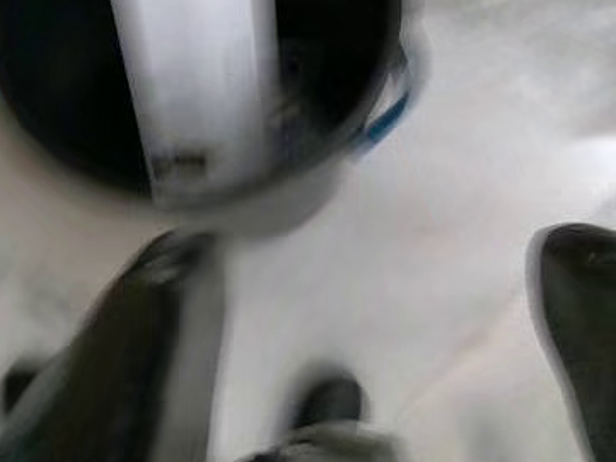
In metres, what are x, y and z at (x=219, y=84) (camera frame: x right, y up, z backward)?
(-0.076, 0.125, -0.579)

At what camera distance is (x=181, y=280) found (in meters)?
0.07

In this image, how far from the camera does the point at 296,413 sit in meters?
0.68

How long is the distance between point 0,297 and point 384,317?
1.323 feet

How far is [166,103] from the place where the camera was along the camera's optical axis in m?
0.59

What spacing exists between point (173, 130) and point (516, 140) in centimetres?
35.6

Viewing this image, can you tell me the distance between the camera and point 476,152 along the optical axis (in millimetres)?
721

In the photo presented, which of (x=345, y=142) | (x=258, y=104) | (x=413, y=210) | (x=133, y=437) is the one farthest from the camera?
(x=413, y=210)

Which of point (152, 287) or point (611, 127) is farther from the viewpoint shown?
point (611, 127)

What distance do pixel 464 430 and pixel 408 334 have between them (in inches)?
4.16

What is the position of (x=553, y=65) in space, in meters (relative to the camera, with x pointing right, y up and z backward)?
(0.260, 0.176, -0.732)

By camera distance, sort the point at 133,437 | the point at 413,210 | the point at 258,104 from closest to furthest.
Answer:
1. the point at 133,437
2. the point at 258,104
3. the point at 413,210

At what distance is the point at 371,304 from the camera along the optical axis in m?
0.70

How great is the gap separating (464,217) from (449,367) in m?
0.15

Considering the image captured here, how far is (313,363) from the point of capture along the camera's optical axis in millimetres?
697

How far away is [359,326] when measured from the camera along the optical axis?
0.70 metres

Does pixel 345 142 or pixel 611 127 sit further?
pixel 611 127

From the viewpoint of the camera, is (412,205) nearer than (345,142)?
No

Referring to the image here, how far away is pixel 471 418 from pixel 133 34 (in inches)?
18.74

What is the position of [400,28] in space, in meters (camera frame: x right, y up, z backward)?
(0.061, 0.136, -0.457)

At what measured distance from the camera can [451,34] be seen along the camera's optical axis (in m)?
0.74

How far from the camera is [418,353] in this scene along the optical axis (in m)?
0.70

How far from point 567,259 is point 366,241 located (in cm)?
61.8
